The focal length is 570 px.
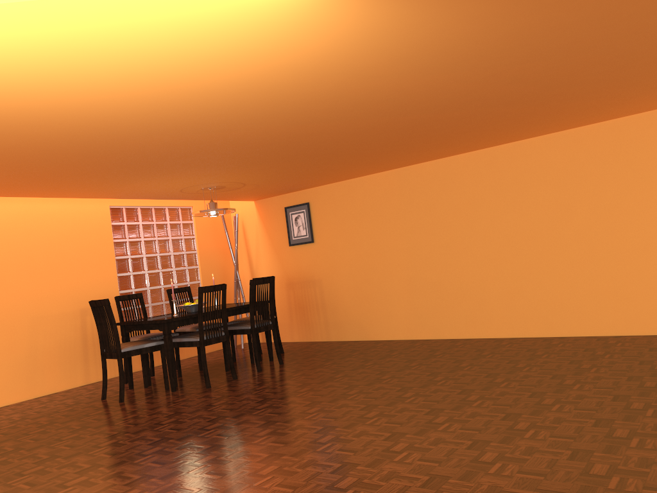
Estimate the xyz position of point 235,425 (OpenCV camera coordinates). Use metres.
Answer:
(-0.54, 1.03, 3.28)

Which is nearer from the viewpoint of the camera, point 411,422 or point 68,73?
point 68,73

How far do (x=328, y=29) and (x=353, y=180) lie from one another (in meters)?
3.94

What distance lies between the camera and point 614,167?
4.51 meters

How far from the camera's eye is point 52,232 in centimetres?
531

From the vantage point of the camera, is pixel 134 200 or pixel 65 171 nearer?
pixel 65 171

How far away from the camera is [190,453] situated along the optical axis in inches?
113

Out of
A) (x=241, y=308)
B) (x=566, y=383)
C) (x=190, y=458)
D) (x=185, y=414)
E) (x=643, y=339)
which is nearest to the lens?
(x=190, y=458)

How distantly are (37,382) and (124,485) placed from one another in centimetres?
304

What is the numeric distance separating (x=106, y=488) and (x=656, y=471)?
7.26 ft

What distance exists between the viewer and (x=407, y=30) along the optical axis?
7.16 ft

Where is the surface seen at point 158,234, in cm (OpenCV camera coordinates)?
(-187, -13, 626)

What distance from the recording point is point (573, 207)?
4.71 metres

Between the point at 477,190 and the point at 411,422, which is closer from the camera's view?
the point at 411,422

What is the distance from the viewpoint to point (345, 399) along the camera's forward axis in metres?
3.58

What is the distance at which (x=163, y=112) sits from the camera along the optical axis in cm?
284

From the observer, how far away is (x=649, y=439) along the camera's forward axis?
7.54ft

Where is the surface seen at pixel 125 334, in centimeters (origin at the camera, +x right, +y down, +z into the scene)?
(-173, 75, 486)

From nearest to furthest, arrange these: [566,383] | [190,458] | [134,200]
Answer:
[190,458]
[566,383]
[134,200]

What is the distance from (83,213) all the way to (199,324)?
1966 mm

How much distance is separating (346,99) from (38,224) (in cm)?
356

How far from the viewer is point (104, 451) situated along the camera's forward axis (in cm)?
308

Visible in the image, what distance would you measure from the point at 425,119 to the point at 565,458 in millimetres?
2247
